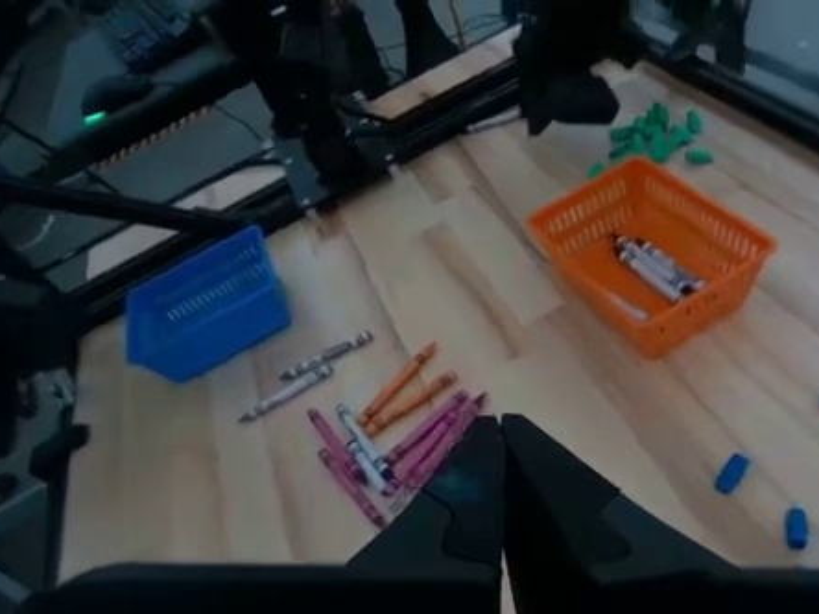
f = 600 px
the grey crayon at pixel (342, 349) forward offset from the jaw tips along the gripper's pointing direction: 40.0 centimetres
left/right shift for the orange basket at pixel (637, 203): 15.7 centimetres to the right
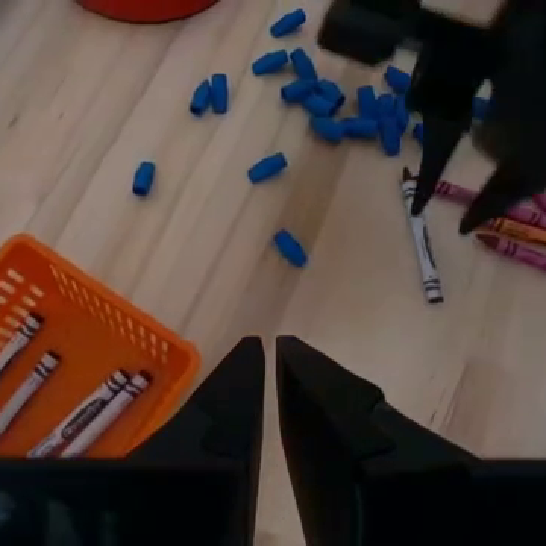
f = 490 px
the grey-white crayon at pixel (85, 411) forward offset from the jaw tips along the gripper's pointing direction: 12.7 centimetres
left/right shift for the magenta crayon at pixel (510, 249): 16.2 centimetres to the right
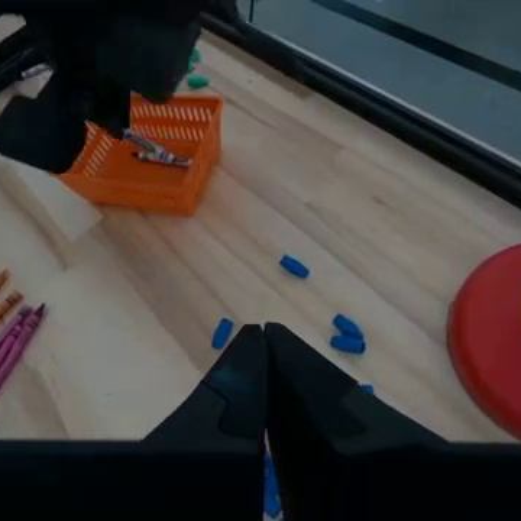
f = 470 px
the magenta crayon at pixel (32, 320) forward offset from the jaw tips along the gripper's pointing direction: 28.5 centimetres
left/right shift for the orange basket at pixel (171, 128): 5.6 centimetres to the left
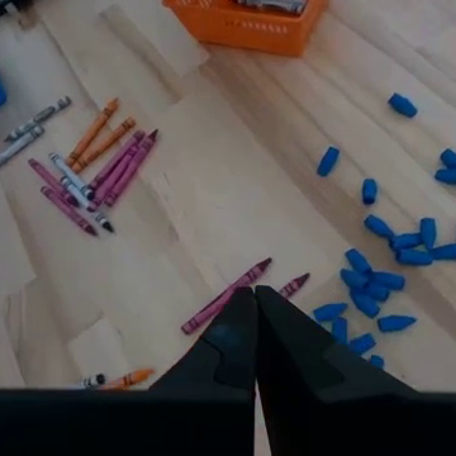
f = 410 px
the orange basket at pixel (222, 23) forward offset from the jaw tips along the gripper's pointing direction: 35.7 centimetres
left/right shift for the magenta crayon at pixel (146, 146): 7.8 centimetres to the left
